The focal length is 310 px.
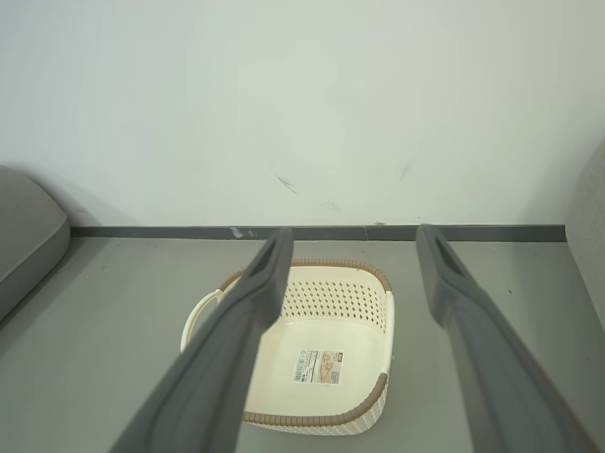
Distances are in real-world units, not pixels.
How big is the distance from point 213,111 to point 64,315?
638mm

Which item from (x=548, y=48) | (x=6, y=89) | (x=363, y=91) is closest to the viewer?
(x=548, y=48)

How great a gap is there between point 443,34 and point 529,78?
13.1cm

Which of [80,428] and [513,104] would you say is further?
[80,428]

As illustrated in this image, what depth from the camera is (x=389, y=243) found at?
667 millimetres

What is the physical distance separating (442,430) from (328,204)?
43.2 cm

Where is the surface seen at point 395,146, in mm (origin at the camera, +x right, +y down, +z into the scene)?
(157, -135, 510)

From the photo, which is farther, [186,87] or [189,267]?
[189,267]

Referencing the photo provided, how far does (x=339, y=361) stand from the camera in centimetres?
51.2

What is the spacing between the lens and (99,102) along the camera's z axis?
25.31 inches

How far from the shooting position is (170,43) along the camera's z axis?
0.506 m

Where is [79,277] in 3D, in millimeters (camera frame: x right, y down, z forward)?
(-603, 139, 896)

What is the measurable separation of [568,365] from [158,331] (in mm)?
737

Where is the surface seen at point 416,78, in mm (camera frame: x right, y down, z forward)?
(162, -212, 425)

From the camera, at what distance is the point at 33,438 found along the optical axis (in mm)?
579

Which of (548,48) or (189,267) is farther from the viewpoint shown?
(189,267)

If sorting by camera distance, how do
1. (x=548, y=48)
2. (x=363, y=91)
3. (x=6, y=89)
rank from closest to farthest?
(x=548, y=48)
(x=363, y=91)
(x=6, y=89)

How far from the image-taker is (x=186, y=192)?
761 millimetres

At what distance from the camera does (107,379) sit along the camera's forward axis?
628 millimetres

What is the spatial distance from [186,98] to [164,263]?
444 mm

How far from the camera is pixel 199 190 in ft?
2.428

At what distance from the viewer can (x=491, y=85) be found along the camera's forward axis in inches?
15.64

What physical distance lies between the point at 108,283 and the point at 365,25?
2.753 ft
